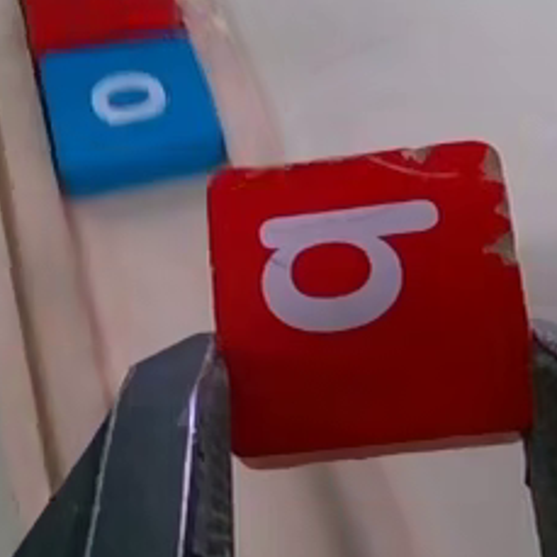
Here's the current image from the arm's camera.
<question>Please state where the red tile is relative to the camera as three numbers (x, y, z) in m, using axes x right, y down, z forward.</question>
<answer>(0.010, 0.004, 0.094)</answer>
